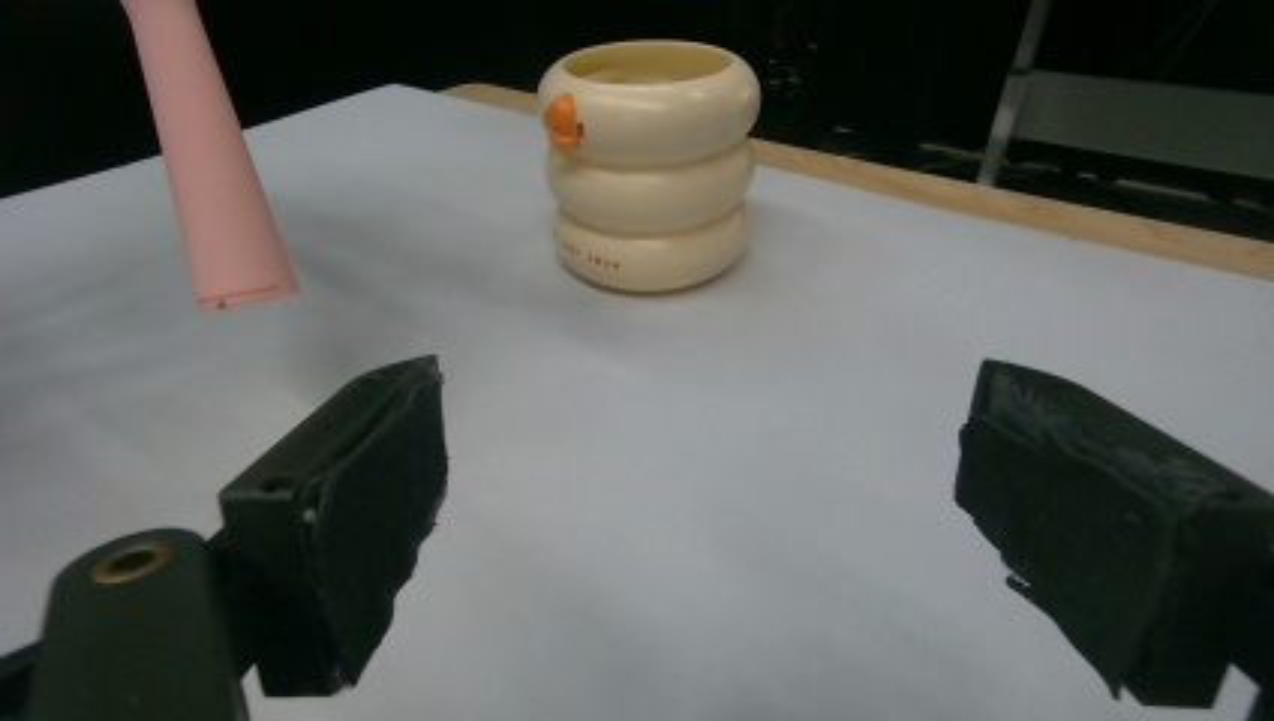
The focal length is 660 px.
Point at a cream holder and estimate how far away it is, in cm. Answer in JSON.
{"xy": [647, 100], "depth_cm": 26.4}
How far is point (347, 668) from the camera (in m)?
0.068
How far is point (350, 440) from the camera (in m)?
0.070
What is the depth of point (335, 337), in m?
0.304
